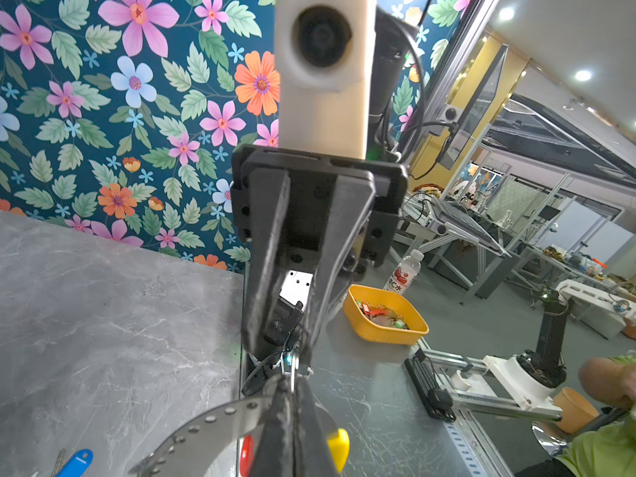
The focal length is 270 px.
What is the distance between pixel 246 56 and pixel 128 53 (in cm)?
24.0

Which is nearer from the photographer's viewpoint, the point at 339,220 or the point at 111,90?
the point at 339,220

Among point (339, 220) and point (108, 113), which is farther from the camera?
point (108, 113)

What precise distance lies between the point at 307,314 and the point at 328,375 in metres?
0.519

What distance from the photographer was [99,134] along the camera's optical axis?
1.868 ft

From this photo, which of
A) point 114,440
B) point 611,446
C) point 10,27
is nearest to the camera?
point 114,440

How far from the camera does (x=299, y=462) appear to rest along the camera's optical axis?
60mm

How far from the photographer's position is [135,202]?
65.3 centimetres

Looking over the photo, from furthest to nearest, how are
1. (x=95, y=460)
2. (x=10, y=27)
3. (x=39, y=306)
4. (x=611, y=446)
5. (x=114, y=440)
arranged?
(x=611, y=446), (x=10, y=27), (x=39, y=306), (x=114, y=440), (x=95, y=460)

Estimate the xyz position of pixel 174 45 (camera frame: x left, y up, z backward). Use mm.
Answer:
(300, 376, -532)

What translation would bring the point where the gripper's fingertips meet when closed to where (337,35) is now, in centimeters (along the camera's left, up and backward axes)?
(-1.6, 12.5, -1.2)

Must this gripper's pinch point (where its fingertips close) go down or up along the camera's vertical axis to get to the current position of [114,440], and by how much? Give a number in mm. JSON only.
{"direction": "down", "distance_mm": 196}

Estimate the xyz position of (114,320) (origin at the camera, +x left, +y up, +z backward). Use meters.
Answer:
(0.371, -0.139, -0.451)

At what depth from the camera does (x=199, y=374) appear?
1.461 feet

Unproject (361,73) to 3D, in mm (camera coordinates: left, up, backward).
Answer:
(-17, 64, -113)

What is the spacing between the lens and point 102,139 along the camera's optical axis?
1.885ft

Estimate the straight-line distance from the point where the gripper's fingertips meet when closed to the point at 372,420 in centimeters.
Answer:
54.2

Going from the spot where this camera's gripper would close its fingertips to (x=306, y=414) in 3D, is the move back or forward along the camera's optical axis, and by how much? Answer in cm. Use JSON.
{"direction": "back", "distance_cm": 1.9}

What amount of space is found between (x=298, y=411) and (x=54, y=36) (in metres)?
0.776

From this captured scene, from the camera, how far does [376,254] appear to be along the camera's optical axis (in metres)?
0.187

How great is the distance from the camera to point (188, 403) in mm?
402

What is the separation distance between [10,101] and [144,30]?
0.321 meters

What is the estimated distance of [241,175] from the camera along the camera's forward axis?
15.5 cm

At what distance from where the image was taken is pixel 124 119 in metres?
0.569

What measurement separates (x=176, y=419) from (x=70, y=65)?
0.669 metres

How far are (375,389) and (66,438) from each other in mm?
542

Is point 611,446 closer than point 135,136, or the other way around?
point 135,136
